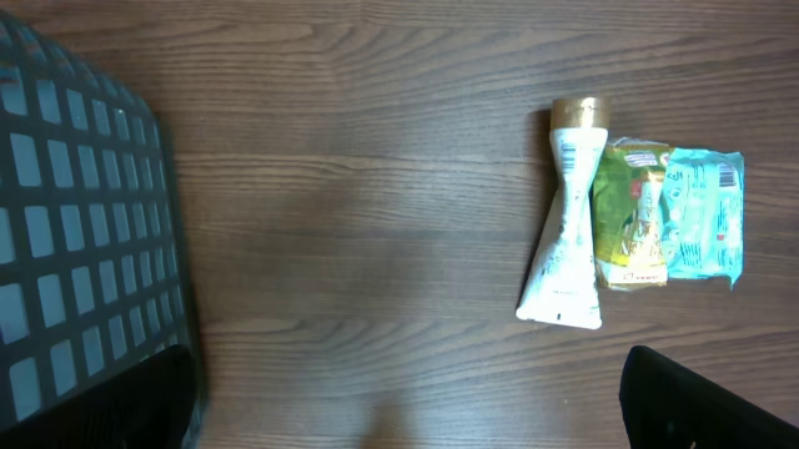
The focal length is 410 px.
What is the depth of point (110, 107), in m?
0.283
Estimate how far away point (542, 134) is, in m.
0.394
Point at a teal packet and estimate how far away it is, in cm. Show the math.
Pixel: (703, 185)
Opposite edges: (701, 278), (703, 149)
Span in pixels = √((703 − 701)² + (278 − 149)²) = 129 px
Physical span ≈ 11.9 cm
Depth = focal length × physical span / span in pixels = 410 × 11.9 / 129 = 37.8 cm
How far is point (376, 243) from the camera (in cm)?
40.1
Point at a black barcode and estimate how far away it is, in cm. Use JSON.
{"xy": [728, 173], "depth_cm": 35.5}
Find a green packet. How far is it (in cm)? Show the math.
Pixel: (631, 172)
Opposite edges: (627, 290), (634, 139)
Span in pixels = √((634 − 627)² + (290 − 139)²) = 151 px
Physical span ≈ 13.4 cm
Depth = focal length × physical span / span in pixels = 410 × 13.4 / 151 = 36.4 cm
